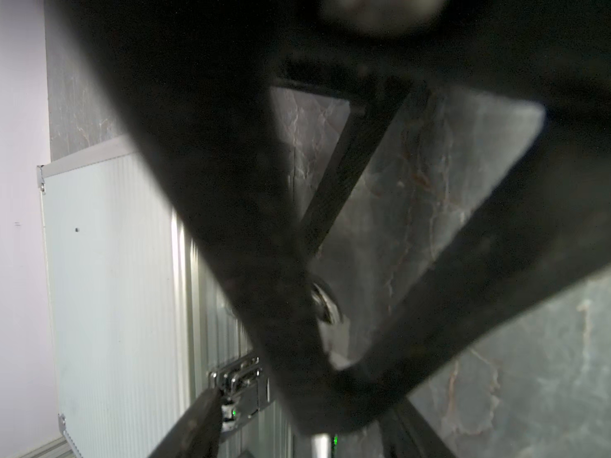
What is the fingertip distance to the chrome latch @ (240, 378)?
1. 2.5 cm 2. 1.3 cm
1
